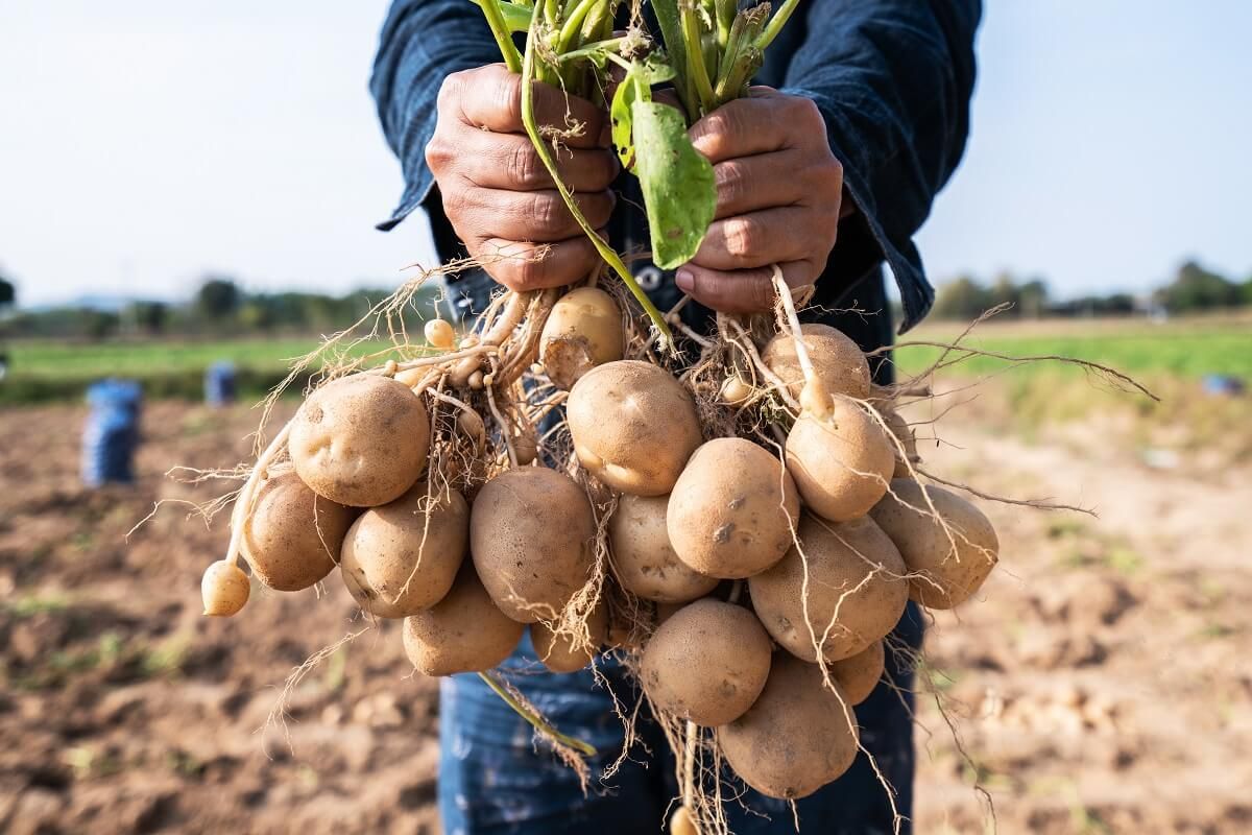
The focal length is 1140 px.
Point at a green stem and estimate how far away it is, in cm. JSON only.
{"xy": [536, 719], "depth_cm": 55.3}
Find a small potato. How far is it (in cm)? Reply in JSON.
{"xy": [833, 590], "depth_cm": 43.7}
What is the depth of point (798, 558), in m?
0.450
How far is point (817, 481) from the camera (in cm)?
43.5
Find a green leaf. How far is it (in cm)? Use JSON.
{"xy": [672, 183], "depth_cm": 43.3}
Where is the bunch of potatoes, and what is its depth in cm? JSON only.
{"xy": [663, 541], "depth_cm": 45.8}
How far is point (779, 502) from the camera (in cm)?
43.4
